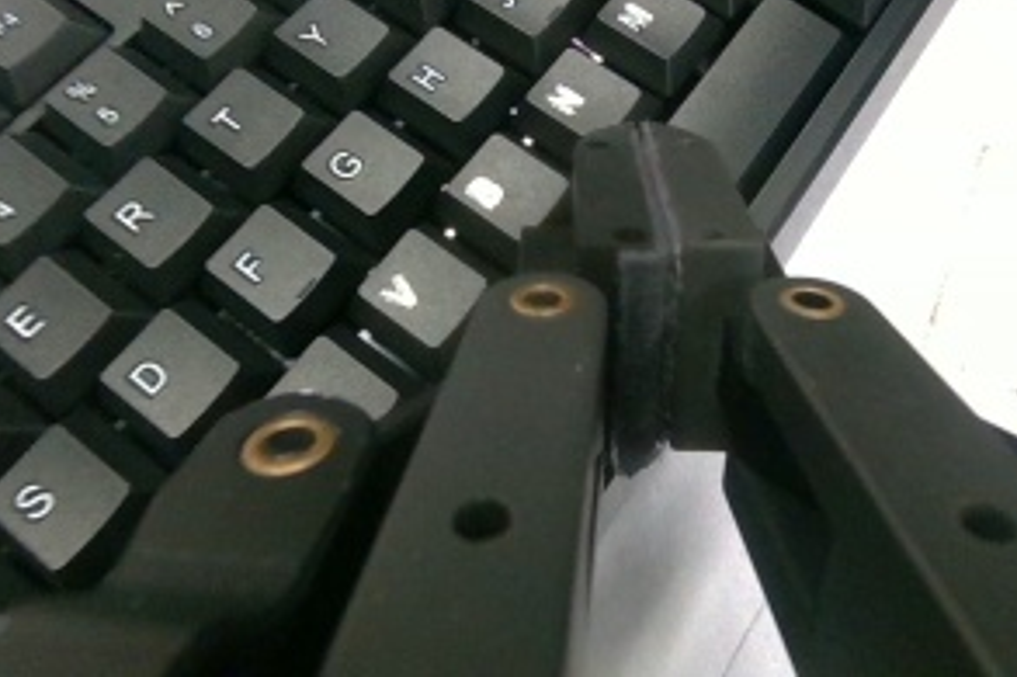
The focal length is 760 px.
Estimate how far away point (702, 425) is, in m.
0.081
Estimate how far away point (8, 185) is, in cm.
10.6
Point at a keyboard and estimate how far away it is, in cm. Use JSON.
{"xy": [213, 147], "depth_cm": 10.9}
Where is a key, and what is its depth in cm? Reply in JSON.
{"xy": [60, 321], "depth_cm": 9.9}
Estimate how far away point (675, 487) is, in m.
0.112
